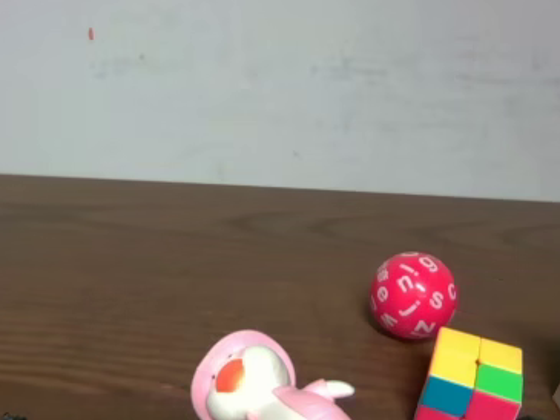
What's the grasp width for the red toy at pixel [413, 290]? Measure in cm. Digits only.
5.9
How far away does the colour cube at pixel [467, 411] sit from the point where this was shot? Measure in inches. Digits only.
10.9
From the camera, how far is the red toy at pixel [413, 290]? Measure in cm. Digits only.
34.5
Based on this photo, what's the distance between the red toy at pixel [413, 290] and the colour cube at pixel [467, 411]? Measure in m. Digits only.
0.094
